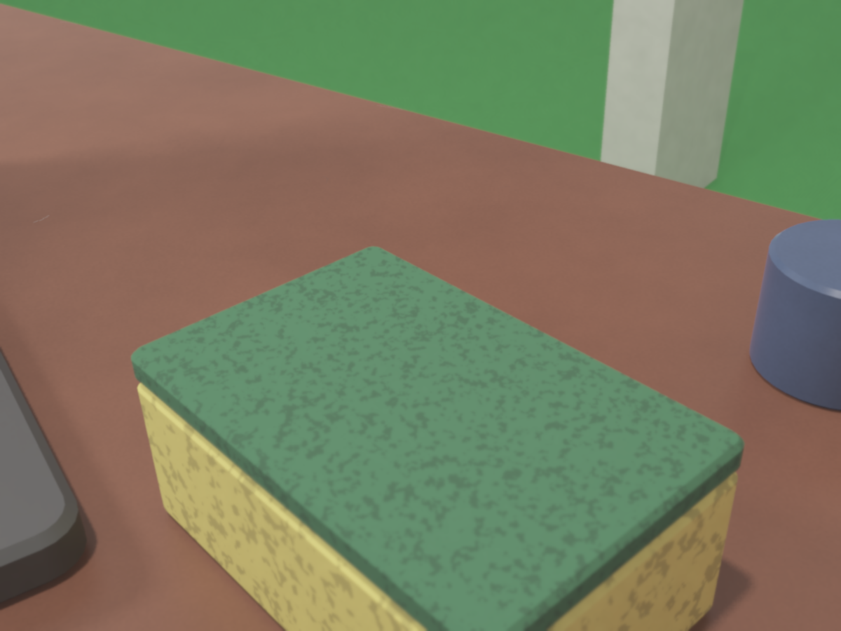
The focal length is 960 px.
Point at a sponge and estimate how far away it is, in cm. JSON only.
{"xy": [432, 463], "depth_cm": 14.8}
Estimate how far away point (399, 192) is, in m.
0.324
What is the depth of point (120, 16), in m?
3.874
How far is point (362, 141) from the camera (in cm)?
36.2
